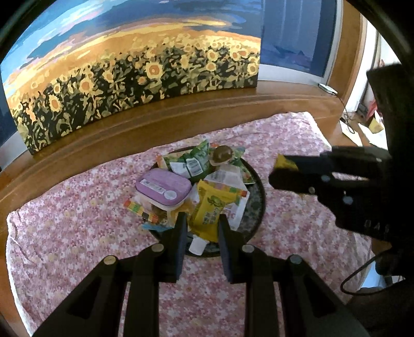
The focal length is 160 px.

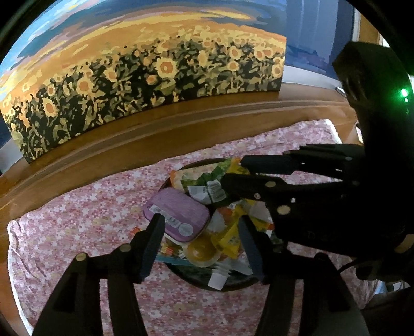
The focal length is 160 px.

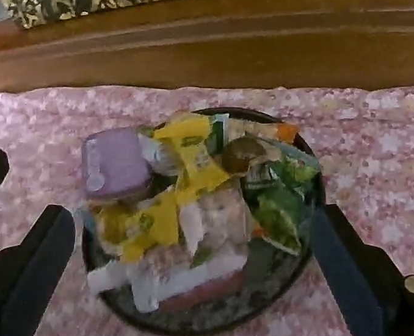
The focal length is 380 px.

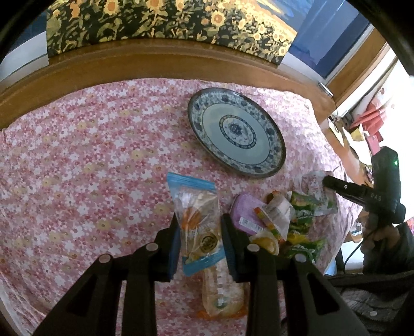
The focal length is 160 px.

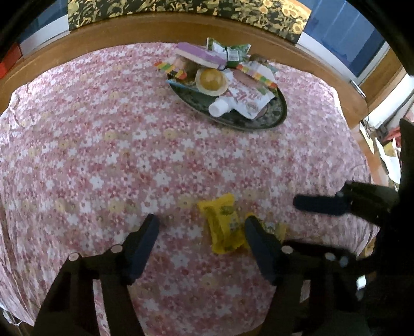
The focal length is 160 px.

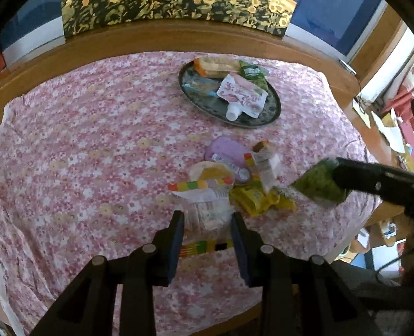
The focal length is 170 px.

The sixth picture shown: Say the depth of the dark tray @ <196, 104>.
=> 21.9 centimeters
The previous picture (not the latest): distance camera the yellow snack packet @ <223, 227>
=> 11.2 centimeters
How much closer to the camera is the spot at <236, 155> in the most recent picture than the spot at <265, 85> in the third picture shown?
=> 9.3 centimeters
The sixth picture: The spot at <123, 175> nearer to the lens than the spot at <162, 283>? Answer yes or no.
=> no
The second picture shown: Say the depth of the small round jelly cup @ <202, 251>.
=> 14.1 centimeters
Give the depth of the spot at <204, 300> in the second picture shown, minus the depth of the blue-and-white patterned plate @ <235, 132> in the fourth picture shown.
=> -10.2 centimeters
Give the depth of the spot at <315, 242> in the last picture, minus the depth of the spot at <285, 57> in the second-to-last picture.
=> -7.8 centimeters
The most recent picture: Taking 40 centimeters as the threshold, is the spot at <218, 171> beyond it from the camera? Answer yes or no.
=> no
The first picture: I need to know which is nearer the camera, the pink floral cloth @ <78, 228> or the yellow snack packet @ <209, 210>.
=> the yellow snack packet
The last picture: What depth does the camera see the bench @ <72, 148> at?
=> 16.5 centimeters
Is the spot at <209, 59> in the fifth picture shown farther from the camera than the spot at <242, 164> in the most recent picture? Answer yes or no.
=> no
